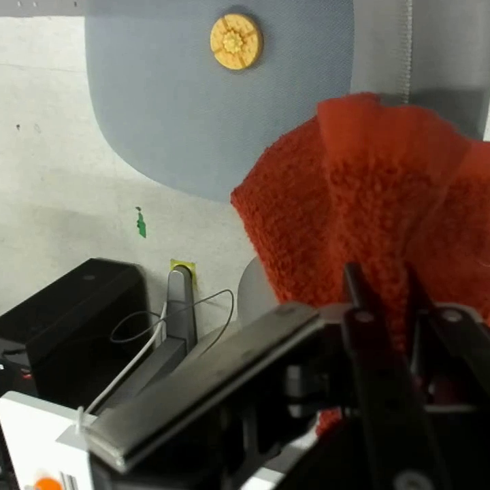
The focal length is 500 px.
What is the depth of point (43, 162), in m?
1.467
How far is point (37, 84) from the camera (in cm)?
136.0
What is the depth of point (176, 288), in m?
1.461
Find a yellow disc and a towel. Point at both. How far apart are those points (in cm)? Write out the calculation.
Yellow disc: at (235, 35), depth ≈ 67.2 cm
Towel: at (393, 218), depth ≈ 16.3 cm
Offset across the image ≈ 29.7 cm
Depth offset = 67.2 - 16.3 = 50.9 cm
Distance = √(offset across the image² + depth offset²) = √(29.7² + 50.9²) = 58.9 cm
